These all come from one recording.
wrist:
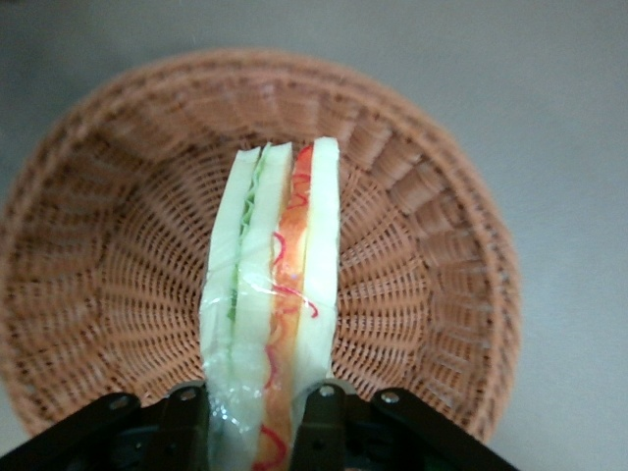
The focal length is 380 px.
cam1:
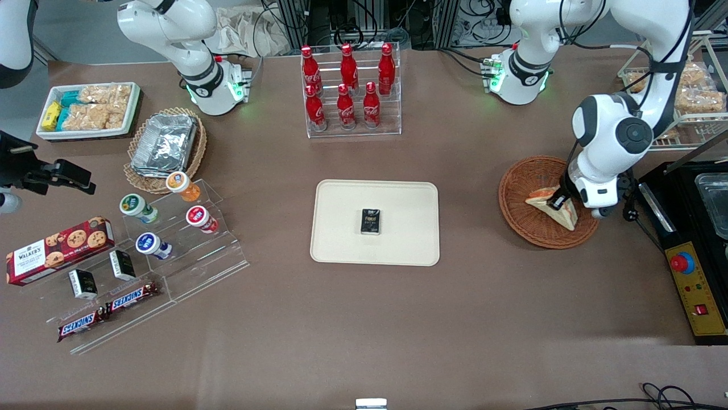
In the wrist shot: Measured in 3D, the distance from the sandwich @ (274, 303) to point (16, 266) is 18 cm.
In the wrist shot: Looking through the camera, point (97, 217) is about 23 cm away.
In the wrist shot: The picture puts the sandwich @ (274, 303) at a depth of 12 cm.
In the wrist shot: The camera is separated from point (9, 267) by 21 cm.
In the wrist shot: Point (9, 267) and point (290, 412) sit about 19 cm from each other.
